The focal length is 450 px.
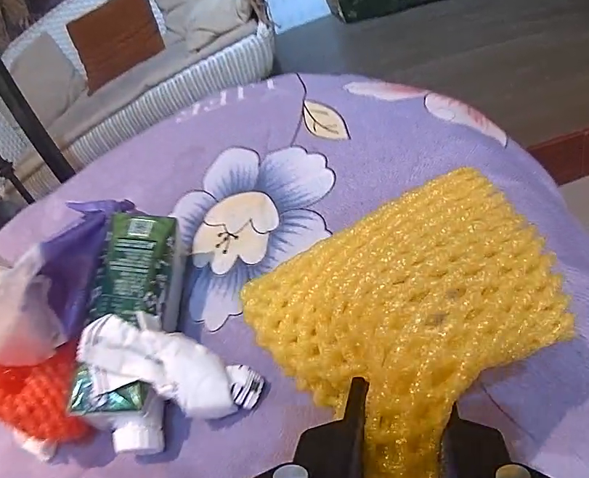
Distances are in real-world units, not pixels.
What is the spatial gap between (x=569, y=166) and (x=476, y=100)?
344 mm

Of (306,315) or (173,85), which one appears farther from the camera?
(173,85)

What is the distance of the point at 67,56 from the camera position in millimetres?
1642

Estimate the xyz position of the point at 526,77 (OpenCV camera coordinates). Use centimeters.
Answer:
(67.2, -51.4, 117.2)

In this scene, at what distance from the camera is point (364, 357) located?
12.3 centimetres

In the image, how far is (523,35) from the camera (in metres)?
1.385

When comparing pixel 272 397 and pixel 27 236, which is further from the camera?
pixel 27 236

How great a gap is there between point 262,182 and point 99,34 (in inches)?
67.78

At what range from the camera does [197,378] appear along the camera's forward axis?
0.638ft

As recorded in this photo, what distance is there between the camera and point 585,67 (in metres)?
1.115

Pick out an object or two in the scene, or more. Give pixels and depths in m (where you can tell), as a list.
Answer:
- green carton (136, 264): 0.241 m
- yellow foam fruit net (423, 278)

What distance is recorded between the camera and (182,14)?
1.523 meters

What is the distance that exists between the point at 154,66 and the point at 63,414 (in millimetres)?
1461

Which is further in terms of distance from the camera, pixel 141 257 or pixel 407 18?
pixel 407 18

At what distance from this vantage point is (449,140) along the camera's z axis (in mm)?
257

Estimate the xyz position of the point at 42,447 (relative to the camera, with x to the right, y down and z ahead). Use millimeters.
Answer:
(-166, 119, 225)

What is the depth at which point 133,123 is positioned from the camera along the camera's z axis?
1320 mm

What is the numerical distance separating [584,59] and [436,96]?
127.1 centimetres
